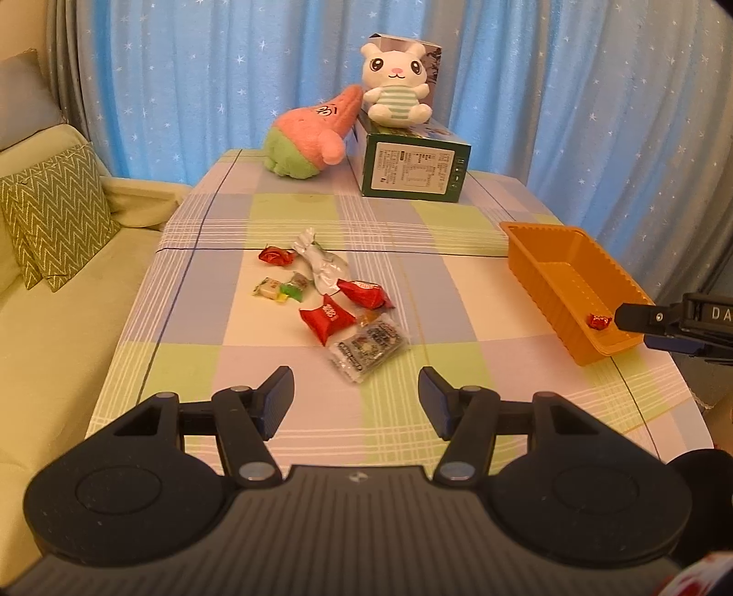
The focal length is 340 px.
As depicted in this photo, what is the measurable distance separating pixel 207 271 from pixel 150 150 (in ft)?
3.25

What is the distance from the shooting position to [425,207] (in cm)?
62.8

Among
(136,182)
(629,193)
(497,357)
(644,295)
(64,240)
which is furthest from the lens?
(136,182)

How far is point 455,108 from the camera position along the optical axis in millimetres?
832

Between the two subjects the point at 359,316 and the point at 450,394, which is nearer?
the point at 450,394

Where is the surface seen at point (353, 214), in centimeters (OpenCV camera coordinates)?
(-0.6, -12.8, 57.6)

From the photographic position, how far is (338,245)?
505 mm

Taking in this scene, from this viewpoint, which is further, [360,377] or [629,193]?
[629,193]

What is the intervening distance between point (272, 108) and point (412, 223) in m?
0.61

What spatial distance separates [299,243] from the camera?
472 millimetres

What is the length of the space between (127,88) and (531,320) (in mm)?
1394

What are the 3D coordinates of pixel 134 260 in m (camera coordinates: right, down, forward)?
(-0.706, -0.093, 0.921)

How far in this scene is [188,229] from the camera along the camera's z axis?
0.49m

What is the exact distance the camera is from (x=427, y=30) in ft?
2.17

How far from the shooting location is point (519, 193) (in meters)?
0.78

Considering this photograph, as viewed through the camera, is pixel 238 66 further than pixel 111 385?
Yes

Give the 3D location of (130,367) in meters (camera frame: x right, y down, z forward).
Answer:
(-0.242, 0.083, 0.300)

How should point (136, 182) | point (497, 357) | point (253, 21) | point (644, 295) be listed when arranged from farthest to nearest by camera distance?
point (136, 182) → point (253, 21) → point (644, 295) → point (497, 357)

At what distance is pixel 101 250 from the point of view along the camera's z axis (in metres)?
0.93

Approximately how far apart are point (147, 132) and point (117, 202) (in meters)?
0.28

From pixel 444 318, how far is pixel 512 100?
733mm

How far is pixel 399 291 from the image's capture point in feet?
1.46

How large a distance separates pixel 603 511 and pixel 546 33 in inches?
38.32
